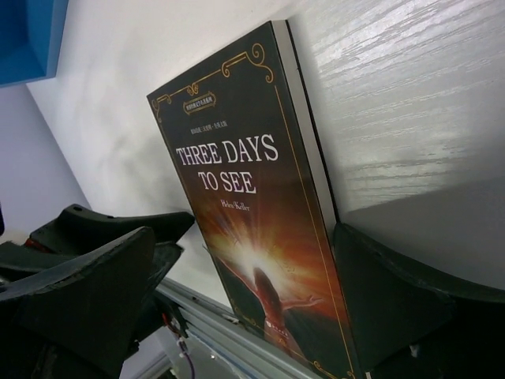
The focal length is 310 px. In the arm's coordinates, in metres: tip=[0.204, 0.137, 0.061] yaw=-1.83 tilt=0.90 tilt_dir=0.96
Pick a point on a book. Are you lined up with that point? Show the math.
Book: at (233, 118)
Spot straight below the gripper: (282, 209)
Error right in the image ≈ -0.036 m
Error up in the image ≈ 0.040 m
Image right, in the arm's axes = (cos(yaw), sin(yaw)) = (cos(-1.83), sin(-1.83)) = (-0.256, -0.967)
Image up, in the arm's axes = (-sin(yaw), cos(yaw)) = (0.967, -0.256)
Move = error right × image right + error up × image up = -0.036 × (-0.256, -0.967) + 0.040 × (0.967, -0.256) = (0.048, 0.025) m
New position = tip + move = (0.204, 0.137) + (0.048, 0.025) = (0.252, 0.162) m
Distance to move = √(0.048² + 0.025²) = 0.054 m
Lined up (within 0.02 m)? 0.054 ≥ 0.02, so no
